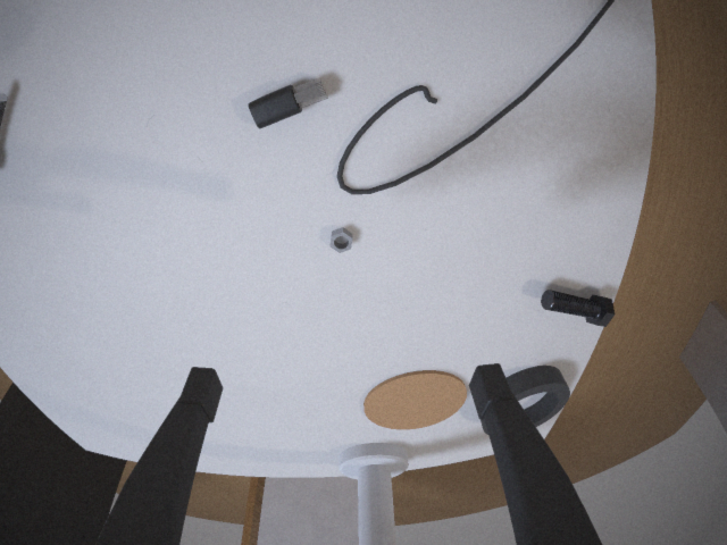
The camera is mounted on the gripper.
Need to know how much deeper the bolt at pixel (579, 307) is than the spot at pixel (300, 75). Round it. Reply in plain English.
Estimated 8 centimeters.
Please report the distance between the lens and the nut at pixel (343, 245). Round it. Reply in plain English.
It's roughly 20 centimeters from the lens.
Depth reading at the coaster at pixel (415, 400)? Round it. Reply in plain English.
Depth: 30 centimeters.
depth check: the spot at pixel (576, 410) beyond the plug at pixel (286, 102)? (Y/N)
Y
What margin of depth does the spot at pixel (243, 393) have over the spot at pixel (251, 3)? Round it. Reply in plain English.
I'd say 17 centimeters.
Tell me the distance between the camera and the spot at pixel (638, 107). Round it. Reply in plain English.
About 15 centimeters from the camera.
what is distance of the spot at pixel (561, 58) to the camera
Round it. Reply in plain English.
It's 14 centimeters away.
